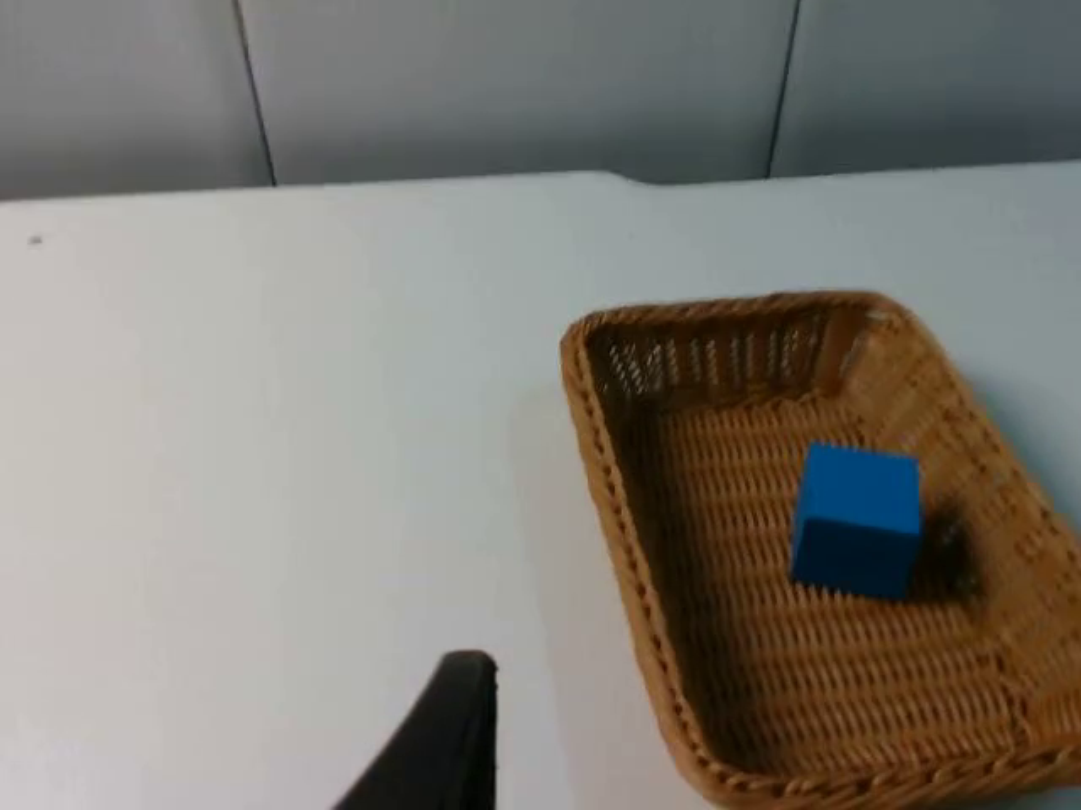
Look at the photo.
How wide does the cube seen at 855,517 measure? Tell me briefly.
roughly 0.053 meters
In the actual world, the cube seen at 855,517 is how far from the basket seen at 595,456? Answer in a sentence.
I'd say 0.120 meters.
